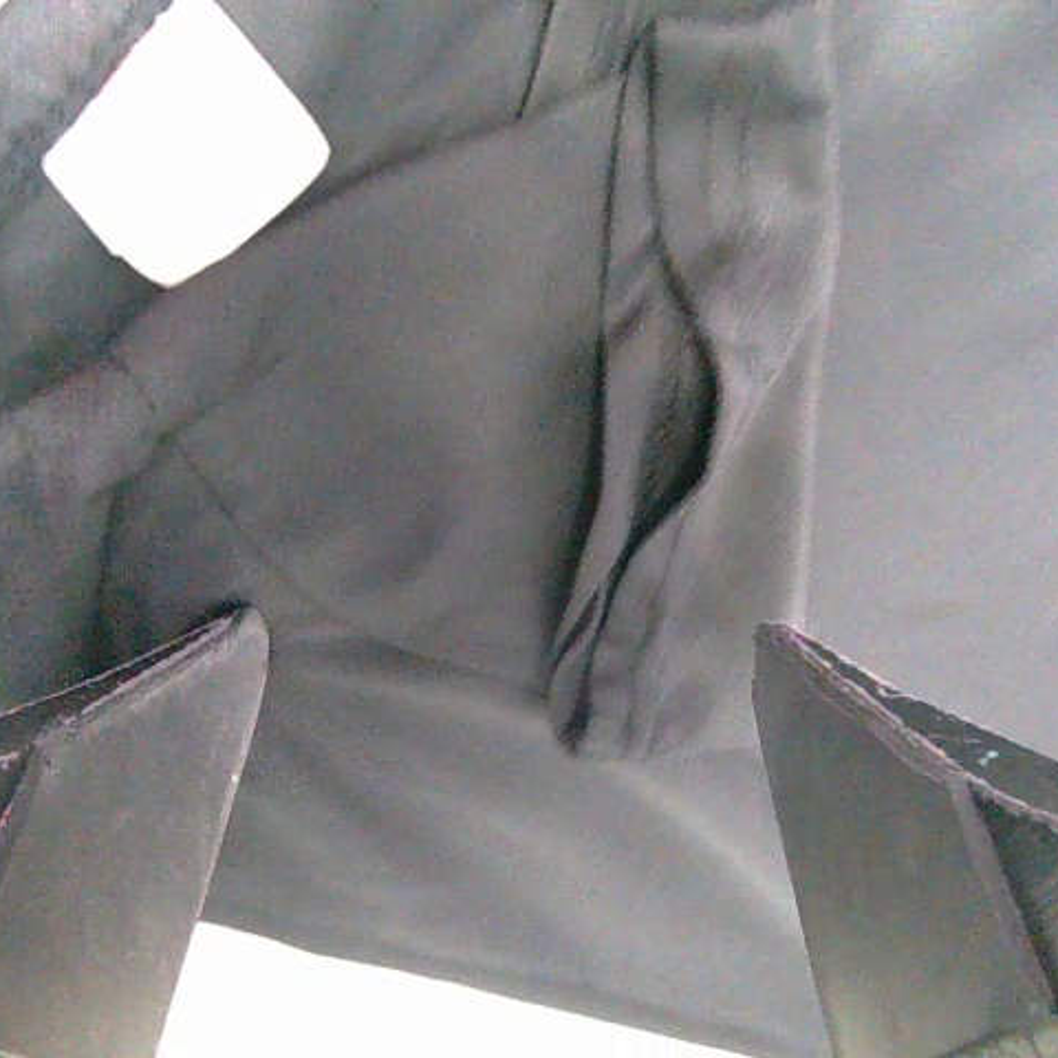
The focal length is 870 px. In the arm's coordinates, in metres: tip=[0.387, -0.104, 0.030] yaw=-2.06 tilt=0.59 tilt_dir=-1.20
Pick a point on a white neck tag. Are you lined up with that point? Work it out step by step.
White neck tag: pixel (188, 137)
Going straight down, the gripper lands at: (470, 593)
Gap right in the image ≈ -0.038 m
Gap up in the image ≈ 0.078 m
Image right, in the arm's axes = (cos(yaw), sin(yaw)) = (cos(-2.06), sin(-2.06)) = (-0.470, -0.883)
Image up, in the arm's axes = (-sin(yaw), cos(yaw)) = (0.883, -0.470)
Move = gap right × image right + gap up × image up = -0.038 × (-0.470, -0.883) + 0.078 × (0.883, -0.470) = (0.087, -0.003) m
New position = tip + move = (0.387, -0.104) + (0.087, -0.003) = (0.474, -0.107) m
Length of the move = √(0.087² + (-0.003)²) = 0.087 m
Lined up (within 0.02 m)? 0.087 ≥ 0.02, so no
